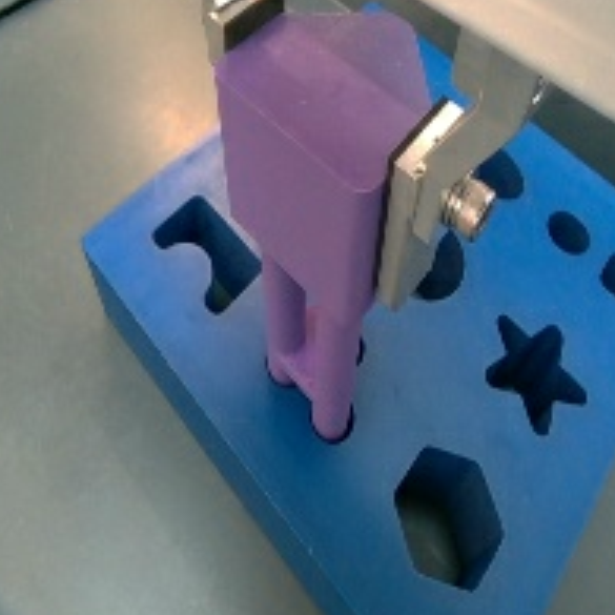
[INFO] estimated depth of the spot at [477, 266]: 24.7 cm.
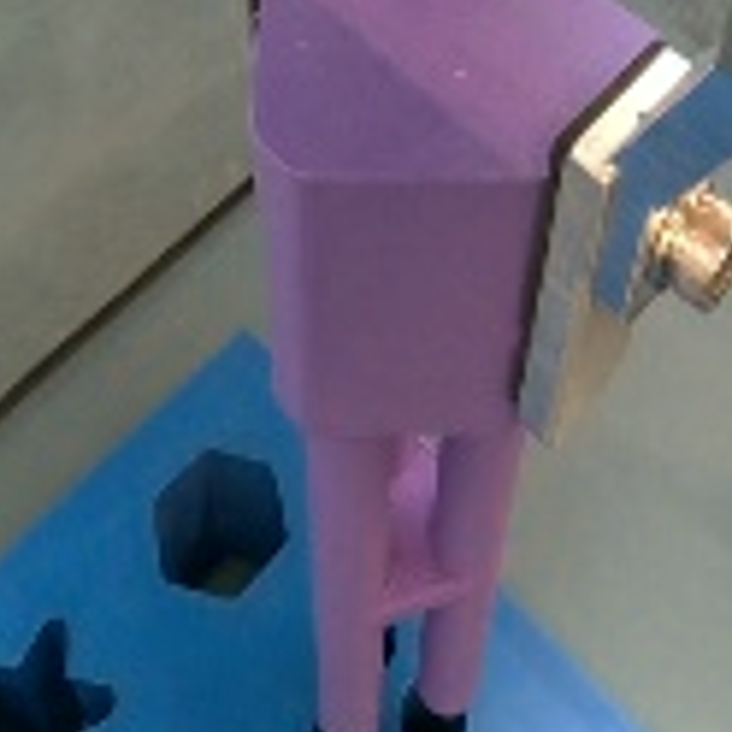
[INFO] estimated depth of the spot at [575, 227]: 11.5 cm.
